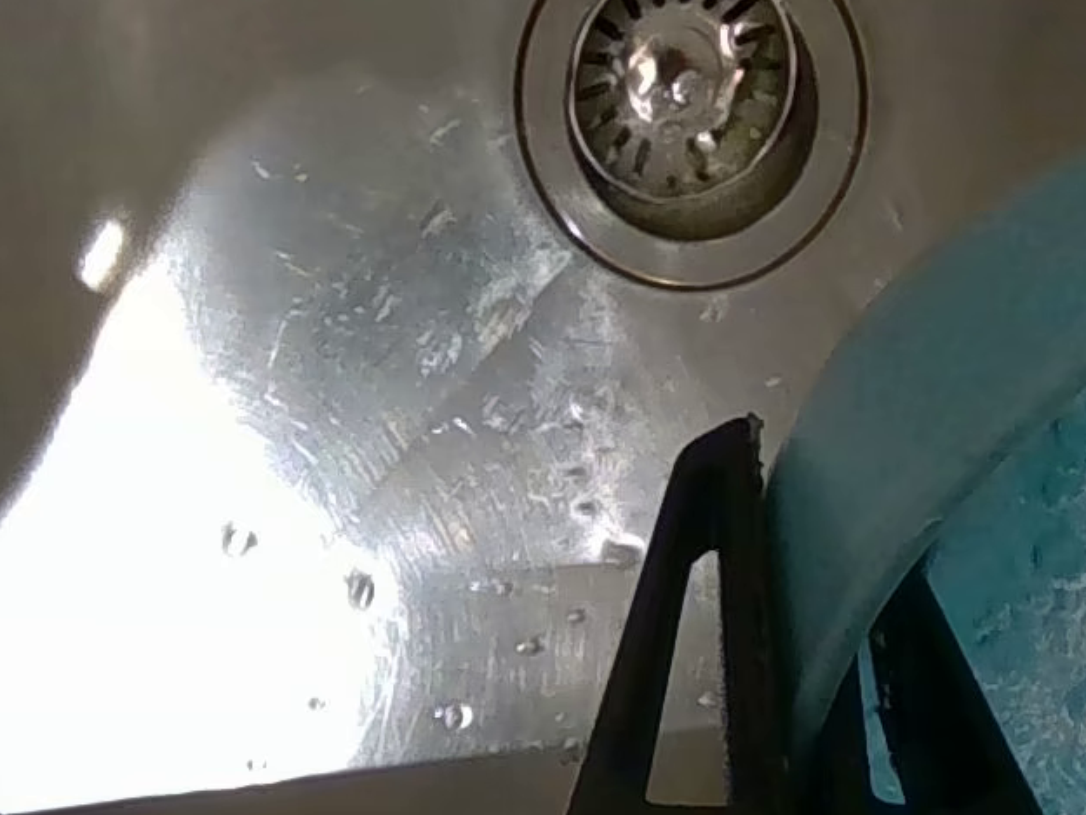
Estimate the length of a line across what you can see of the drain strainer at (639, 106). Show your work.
Real size ≈ 11.4 cm
Opposite edges: (519, 131), (859, 63)
Size in the image = √((859 − 519)² + (131 − 63)²) = 347 px
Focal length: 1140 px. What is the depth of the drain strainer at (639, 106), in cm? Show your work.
Depth = focal length × real size ÷ size in the image = 1140 × 11.4 ÷ 347 = 37.5 cm
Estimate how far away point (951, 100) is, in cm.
38.2
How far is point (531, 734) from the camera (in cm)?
39.8
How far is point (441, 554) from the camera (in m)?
0.376
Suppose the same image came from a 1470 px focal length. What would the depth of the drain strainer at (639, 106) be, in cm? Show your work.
Depth = focal length × real size ÷ size in the image = 1470 × 11.4 ÷ 347 = 48.3 cm
